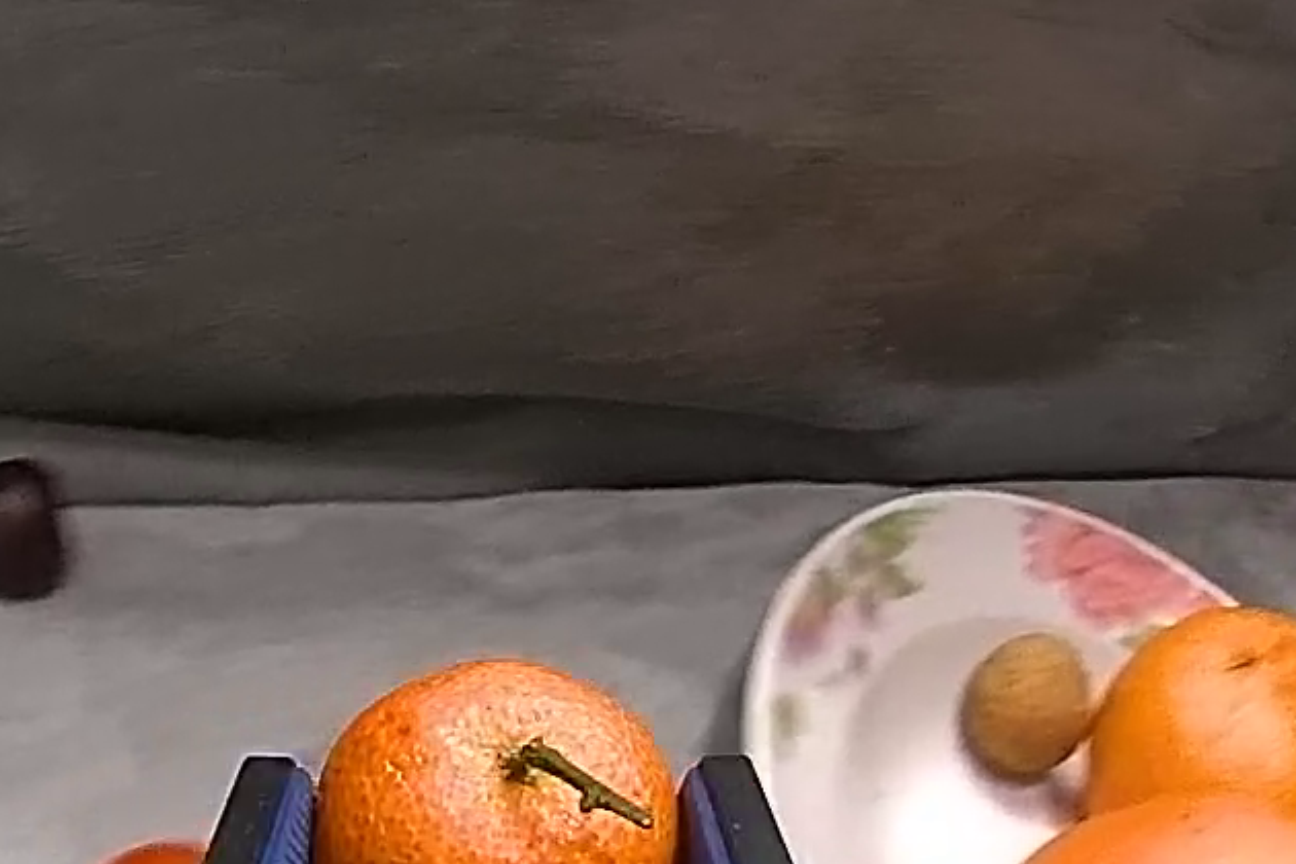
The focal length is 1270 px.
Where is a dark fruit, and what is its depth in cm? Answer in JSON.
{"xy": [13, 515], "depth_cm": 20.9}
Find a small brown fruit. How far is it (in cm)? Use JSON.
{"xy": [1031, 700], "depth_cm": 24.0}
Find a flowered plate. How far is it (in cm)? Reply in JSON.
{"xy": [871, 644], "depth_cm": 24.2}
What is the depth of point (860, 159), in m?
0.228
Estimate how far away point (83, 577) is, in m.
0.223
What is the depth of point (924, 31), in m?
0.210
